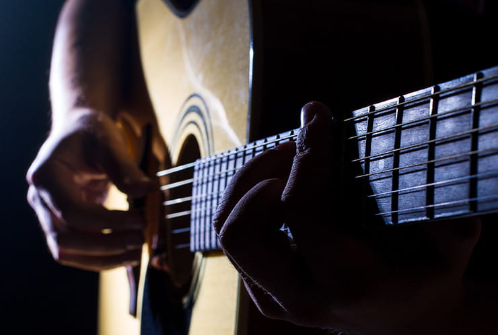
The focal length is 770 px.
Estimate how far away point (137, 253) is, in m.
0.547
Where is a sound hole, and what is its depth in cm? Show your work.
Pixel: (181, 221)
Endpoints: (177, 286), (190, 135)
Apparent size = sqrt((190 - 177)^2 + (286 - 135)^2) = 152 px
Real size: about 10.0 cm
Distance = focal length * real size / apparent size = 770 * 10.0 / 152 = 50.7 cm
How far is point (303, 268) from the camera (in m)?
0.310
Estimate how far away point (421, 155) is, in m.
0.275
